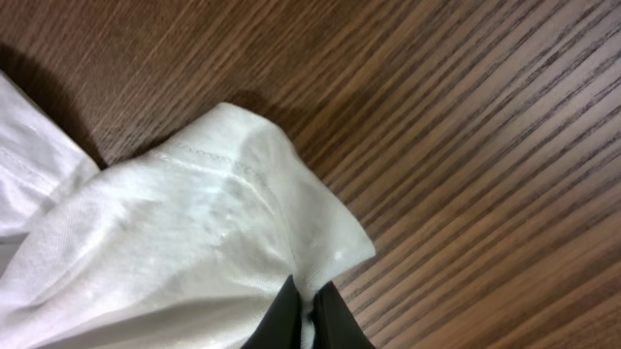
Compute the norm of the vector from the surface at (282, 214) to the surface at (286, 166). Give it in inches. approx. 0.7 in
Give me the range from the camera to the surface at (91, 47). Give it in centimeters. approx. 10.9 cm
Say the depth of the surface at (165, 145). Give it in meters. approx. 0.116 m
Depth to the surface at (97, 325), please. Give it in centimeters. approx. 14.0 cm
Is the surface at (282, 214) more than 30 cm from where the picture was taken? no
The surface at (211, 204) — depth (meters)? approx. 0.119 m
